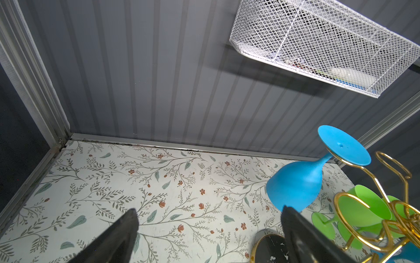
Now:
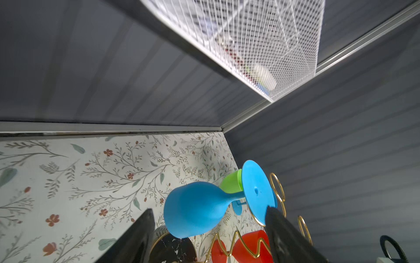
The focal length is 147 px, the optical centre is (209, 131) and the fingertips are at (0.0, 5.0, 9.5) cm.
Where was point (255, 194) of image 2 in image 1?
[340, 147]
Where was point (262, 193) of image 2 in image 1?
[349, 148]
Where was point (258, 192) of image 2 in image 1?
[343, 147]
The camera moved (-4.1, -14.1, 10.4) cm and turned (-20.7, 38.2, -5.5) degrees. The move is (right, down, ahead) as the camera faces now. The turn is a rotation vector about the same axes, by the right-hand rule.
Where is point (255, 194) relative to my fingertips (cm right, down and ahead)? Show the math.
Same point in image 1: (340, 147)
Lens distortion: small
Corrected for the turn = (340, 147) rotated by (20.7, -38.2, 5.5) degrees = (219, 100)
Shift in y = 100 - 194 = -94 px
Pixels from centre = 100 - 131 = -31 px
Depth = (focal length * move down - pixels from centre * move ahead) / shift = (147 * (-14.1) - (-31) * 10.4) / (-94) = (-2072.7 - (-322.4)) / (-94) = -1750.3 / (-94) = 18.6 cm
Right of the camera: about 5.8 cm
Down from the camera: about 7.5 cm
From the fingertips = (right, down, depth) - fingertips = (5.8, 7.5, 18.6) - (0.0, 5.0, 9.5) = (5.8, 2.5, 9.1) cm
Would closing now pinch that exact spot? no
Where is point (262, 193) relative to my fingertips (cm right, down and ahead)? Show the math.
Same point in image 1: (349, 148)
Lens distortion: small
Corrected for the turn = (349, 148) rotated by (20.7, -38.2, 5.5) degrees = (224, 101)
Shift in y = 101 - 193 = -92 px
Pixels from centre = 101 - 131 = -30 px
Depth = (focal length * move down - pixels from centre * move ahead) / shift = (147 * (-14.1) - (-30) * 10.4) / (-92) = (-2072.7 - (-312)) / (-92) = -1760.7 / (-92) = 19.1 cm
Right of the camera: about 6.8 cm
Down from the camera: about 7.6 cm
From the fingertips = (right, down, depth) - fingertips = (6.8, 7.6, 19.1) - (0.0, 5.0, 9.5) = (6.8, 2.6, 9.6) cm
Would closing now pinch that exact spot? no
